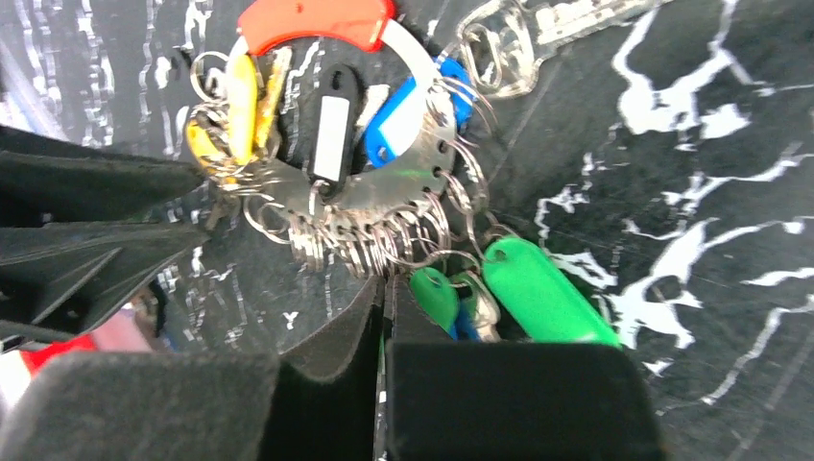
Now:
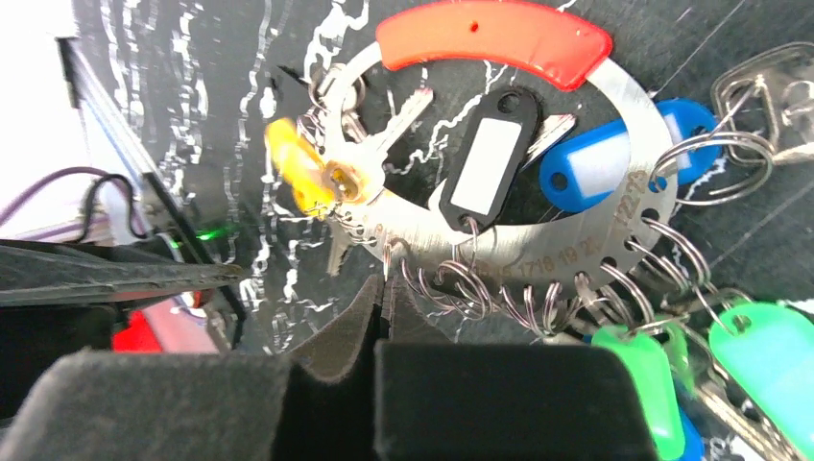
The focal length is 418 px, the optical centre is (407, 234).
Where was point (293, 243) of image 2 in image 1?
[195, 213]
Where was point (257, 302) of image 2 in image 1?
[173, 281]
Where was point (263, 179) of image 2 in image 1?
[165, 151]
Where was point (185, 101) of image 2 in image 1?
[94, 81]
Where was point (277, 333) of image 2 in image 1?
[192, 311]
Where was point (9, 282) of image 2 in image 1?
out of view
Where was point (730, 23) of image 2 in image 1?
out of view
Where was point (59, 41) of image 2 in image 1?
out of view
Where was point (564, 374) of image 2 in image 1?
on the gripper
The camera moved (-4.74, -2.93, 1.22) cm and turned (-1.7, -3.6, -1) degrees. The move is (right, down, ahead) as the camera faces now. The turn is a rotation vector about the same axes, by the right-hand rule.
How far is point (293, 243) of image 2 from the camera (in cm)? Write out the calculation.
Same point in image 1: (195, 213)
Lens distortion: small
Corrected for the turn = (195, 213) rotated by (1.7, 3.6, 1) degrees = (227, 198)
Shift in x = 227 - 293 = -66 px
Pixels from centre = 227 - 407 = -180 px
Depth = (focal length × move right - pixels from centre × move ahead) / shift = (418 × (-4.74) - (-180) × 1.22) / (-66) = (-1981.32 - (-219.6)) / (-66) = -1761.72 / (-66) = 26.7 cm
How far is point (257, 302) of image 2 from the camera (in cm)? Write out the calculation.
Same point in image 1: (173, 281)
Lens distortion: small
Corrected for the turn = (173, 281) rotated by (1.7, 3.6, 1) degrees = (206, 263)
Shift in x = 206 - 257 = -51 px
Pixels from centre = 206 - 407 = -201 px
Depth = (focal length × move right - pixels from centre × move ahead) / shift = (418 × (-4.74) - (-201) × 1.22) / (-51) = (-1981.32 - (-245.22)) / (-51) = -1736.1 / (-51) = 34.0 cm
